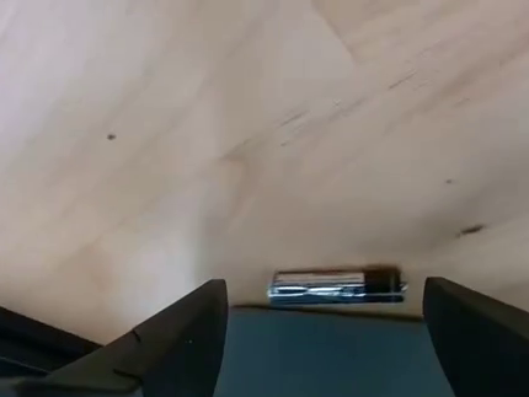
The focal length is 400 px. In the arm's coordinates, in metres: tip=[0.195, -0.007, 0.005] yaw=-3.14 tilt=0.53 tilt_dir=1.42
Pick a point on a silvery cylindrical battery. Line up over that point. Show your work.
Silvery cylindrical battery: pixel (374, 284)
Spot straight below the gripper: (325, 243)
Offset right in the image: about 0.017 m
Offset up in the image: about -0.014 m
Image right, in the arm's axes = (cos(yaw), sin(yaw)) = (cos(-3.14), sin(-3.14)) = (-1.000, -0.002)
Image up, in the arm's axes = (-sin(yaw), cos(yaw)) = (0.002, -1.000)
Move = offset right * image right + offset up * image up = 0.017 * (-1.000, -0.002) + (-0.014) * (0.002, -1.000) = (-0.017, 0.014) m
Goal = tip + move = (0.195, -0.007) + (-0.017, 0.014) = (0.178, 0.007) m
Length of the move = sqrt((-0.017)^2 + 0.014^2) = 0.022 m
Lined up before the move (within 0.02 m)? 0.022 >= 0.02, so no
